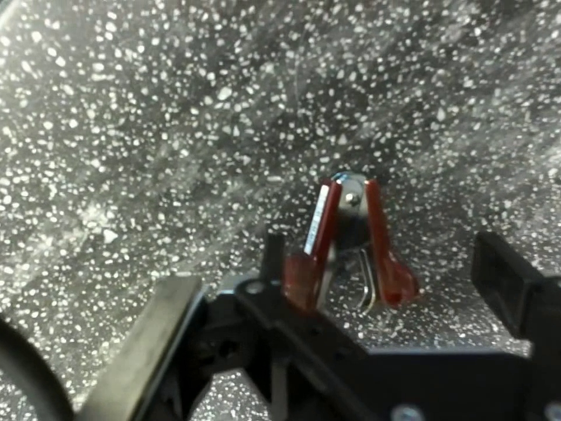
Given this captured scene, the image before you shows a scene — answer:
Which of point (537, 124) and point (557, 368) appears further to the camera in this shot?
point (537, 124)

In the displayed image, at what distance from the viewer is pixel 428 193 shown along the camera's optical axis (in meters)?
0.19

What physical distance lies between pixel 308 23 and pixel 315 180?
0.06 m

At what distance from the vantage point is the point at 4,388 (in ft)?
0.65

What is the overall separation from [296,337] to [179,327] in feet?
0.10

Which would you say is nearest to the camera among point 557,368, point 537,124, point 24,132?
point 557,368

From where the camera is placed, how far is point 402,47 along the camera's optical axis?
15.7 cm

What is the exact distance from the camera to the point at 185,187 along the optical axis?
16.8cm

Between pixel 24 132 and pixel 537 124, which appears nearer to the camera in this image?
pixel 24 132

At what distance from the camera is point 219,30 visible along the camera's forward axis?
0.474 ft

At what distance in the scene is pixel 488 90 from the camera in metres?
0.17

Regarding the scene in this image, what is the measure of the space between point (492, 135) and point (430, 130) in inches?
1.19

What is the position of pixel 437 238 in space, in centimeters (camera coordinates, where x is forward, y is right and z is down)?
(20.0, 7.5, 1.3)

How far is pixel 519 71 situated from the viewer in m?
0.17

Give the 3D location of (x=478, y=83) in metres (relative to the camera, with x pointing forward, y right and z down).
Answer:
(0.168, 0.080, -0.051)

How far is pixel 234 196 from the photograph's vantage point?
172 millimetres

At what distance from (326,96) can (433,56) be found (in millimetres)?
44

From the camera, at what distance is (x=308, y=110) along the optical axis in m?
0.16

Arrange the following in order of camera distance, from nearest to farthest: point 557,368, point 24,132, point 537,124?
point 557,368 < point 24,132 < point 537,124

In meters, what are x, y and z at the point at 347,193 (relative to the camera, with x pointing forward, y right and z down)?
(0.178, 0.028, -0.007)
